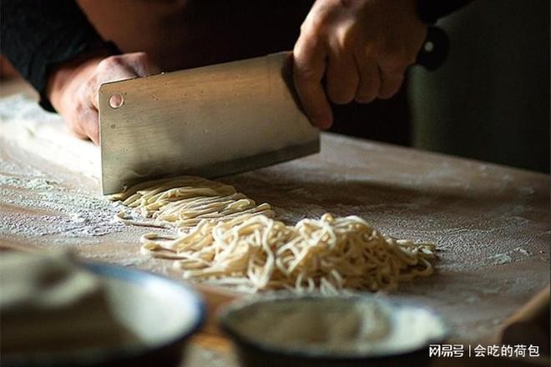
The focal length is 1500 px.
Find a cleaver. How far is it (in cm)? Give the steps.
Location: (212, 119)
Edges: (102, 144), (442, 62)
Size in pixels = sqrt((442 - 102)^2 + (144 - 62)^2) = 350 px
Real size ≈ 30.0 cm
Depth = focal length * real size / size in pixels = 1500 * 30.0 / 350 = 128.6 cm
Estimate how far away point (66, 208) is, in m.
1.227
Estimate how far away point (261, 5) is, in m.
1.460
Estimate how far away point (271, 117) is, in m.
1.324
